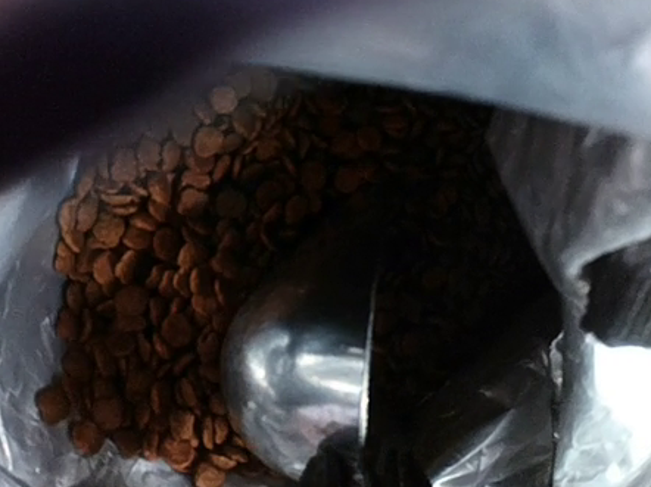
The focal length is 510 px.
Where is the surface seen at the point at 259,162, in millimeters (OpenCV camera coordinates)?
(-17, -21, 132)

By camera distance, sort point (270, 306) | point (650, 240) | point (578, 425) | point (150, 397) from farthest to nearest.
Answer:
point (150, 397), point (270, 306), point (578, 425), point (650, 240)

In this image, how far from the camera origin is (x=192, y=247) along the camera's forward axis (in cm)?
13.1

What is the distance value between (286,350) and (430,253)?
53 mm

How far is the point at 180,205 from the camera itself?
131 mm

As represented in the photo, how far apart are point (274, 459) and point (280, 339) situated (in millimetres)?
29

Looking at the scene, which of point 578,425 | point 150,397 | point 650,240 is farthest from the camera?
point 150,397

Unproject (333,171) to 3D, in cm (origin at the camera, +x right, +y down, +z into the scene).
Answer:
(0.2, -1.9, 13.3)

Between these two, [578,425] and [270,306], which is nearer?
[578,425]

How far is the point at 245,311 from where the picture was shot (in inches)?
4.32

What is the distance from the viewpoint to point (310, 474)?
8.3 centimetres

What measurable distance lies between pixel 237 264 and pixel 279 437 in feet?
0.159

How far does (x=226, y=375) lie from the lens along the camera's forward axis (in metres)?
0.108

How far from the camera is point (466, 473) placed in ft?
0.363

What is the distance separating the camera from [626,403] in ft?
0.239

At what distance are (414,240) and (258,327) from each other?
0.051 meters

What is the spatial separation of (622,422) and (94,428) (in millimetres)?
125

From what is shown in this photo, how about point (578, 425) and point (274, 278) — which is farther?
point (274, 278)

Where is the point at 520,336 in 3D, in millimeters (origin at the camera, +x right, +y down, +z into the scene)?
(52, 26, 127)

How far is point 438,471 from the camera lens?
0.111m

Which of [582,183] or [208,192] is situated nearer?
[582,183]

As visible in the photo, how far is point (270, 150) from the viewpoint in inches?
5.18

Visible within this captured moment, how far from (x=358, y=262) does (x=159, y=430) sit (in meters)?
0.071
